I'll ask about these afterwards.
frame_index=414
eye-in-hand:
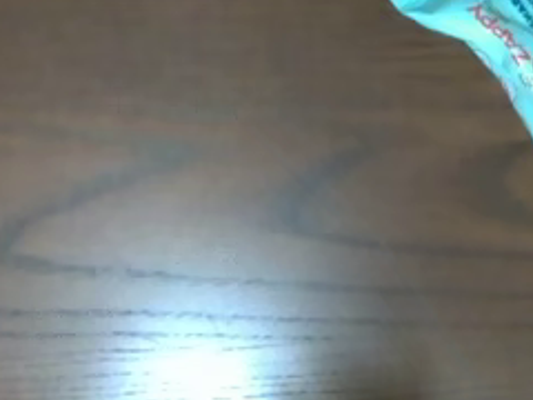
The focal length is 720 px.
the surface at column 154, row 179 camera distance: 13.9 inches.
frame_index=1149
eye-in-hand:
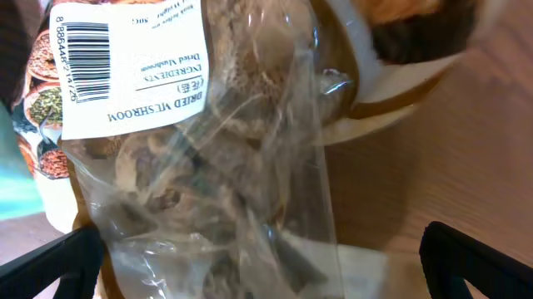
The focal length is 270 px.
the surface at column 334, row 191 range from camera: 5.9 inches.
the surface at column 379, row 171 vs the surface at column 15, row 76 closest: The surface at column 15, row 76.
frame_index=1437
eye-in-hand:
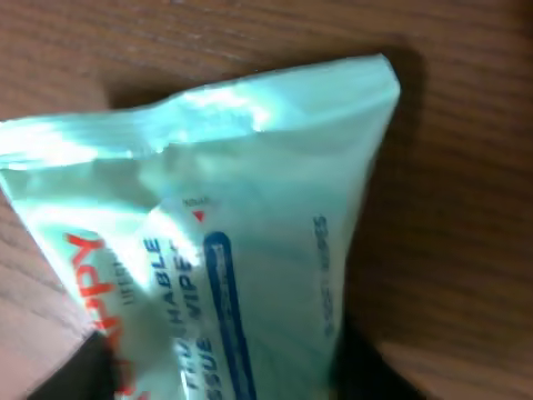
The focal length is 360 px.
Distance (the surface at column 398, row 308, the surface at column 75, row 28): 4.6 inches.
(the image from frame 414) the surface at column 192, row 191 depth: 13.9 inches.
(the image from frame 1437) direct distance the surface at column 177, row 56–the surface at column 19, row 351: 4.5 inches.
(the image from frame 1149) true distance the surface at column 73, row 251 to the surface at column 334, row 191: 4.7 inches.
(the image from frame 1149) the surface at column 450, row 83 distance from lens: 6.9 inches.
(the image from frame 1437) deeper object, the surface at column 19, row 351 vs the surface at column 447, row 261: The surface at column 19, row 351.
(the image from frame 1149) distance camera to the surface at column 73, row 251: 3.2 inches.
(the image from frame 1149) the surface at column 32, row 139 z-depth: 3.5 inches.
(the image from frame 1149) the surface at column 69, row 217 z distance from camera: 3.9 inches.
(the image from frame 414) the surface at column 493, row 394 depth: 13.9 inches.
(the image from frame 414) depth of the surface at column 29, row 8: 13.7 inches.
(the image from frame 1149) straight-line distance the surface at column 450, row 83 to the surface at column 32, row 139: 8.7 inches.
